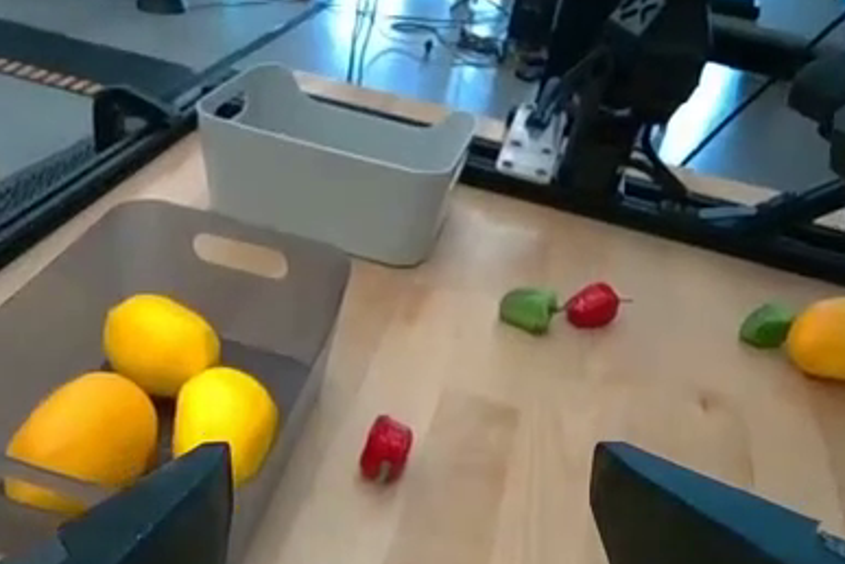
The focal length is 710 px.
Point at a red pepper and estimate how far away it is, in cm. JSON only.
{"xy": [391, 436], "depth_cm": 36.2}
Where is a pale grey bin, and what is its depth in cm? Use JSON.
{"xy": [337, 173], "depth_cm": 49.0}
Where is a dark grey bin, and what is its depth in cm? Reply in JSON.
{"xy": [143, 254], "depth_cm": 41.0}
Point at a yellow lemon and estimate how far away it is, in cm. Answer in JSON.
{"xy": [86, 436], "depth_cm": 30.4}
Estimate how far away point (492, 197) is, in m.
0.640
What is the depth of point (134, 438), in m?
0.323
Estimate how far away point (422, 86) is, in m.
3.190
